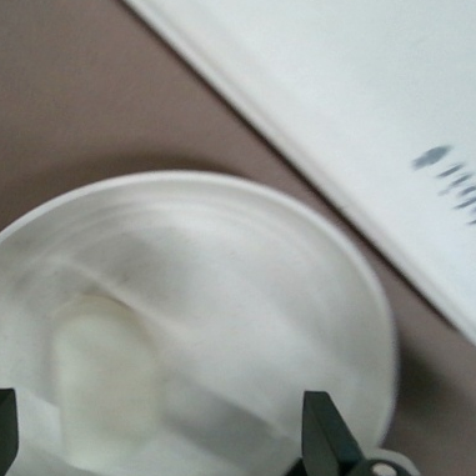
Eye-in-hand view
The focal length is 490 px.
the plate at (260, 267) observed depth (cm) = 20.3
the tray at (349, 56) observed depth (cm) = 18.5
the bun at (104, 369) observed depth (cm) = 20.2
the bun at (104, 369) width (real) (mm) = 46
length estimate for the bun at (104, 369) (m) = 0.072
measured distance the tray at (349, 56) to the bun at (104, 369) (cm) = 15.9
